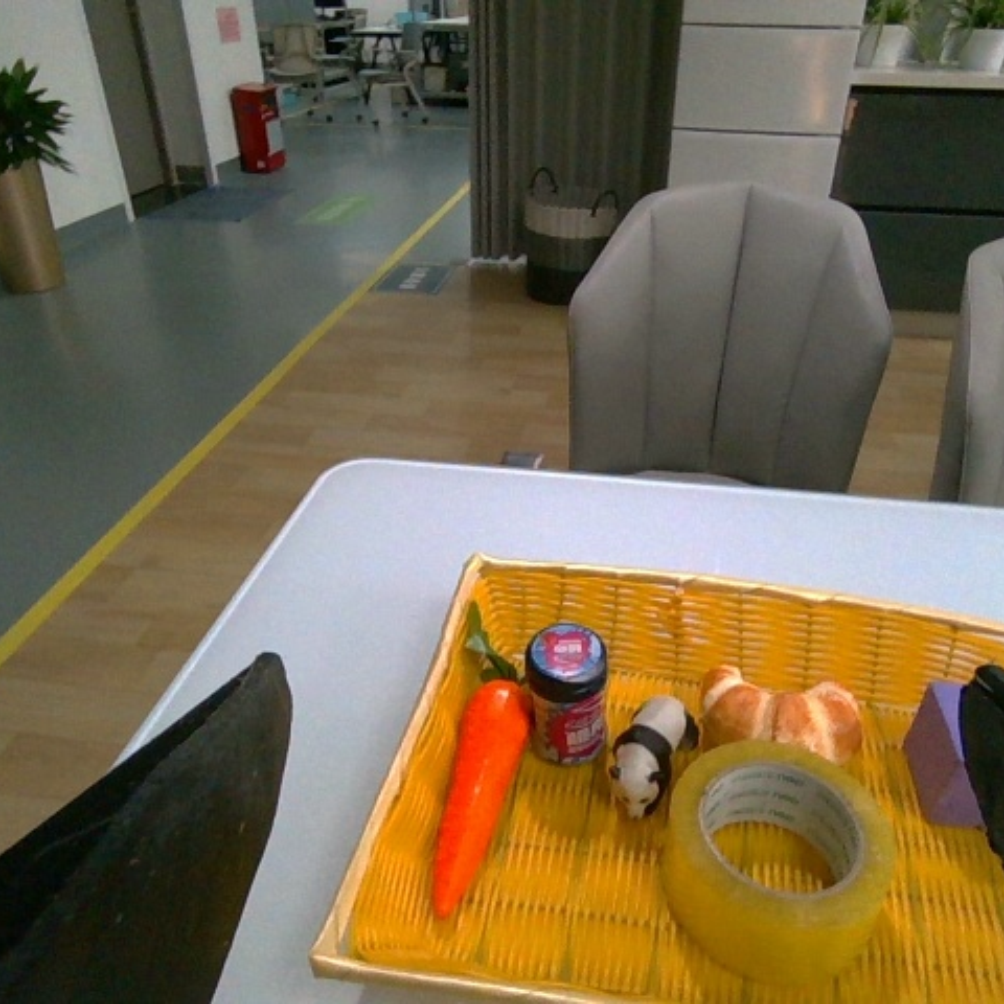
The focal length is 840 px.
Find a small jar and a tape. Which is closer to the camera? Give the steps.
Small jar: at (567, 653), depth ≈ 47.3 cm
Tape: at (772, 936), depth ≈ 37.8 cm
Comparison: 37.8 < 47.3
Answer: tape
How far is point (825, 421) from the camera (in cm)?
102.7
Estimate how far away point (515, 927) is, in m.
0.419
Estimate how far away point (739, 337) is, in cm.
105.2
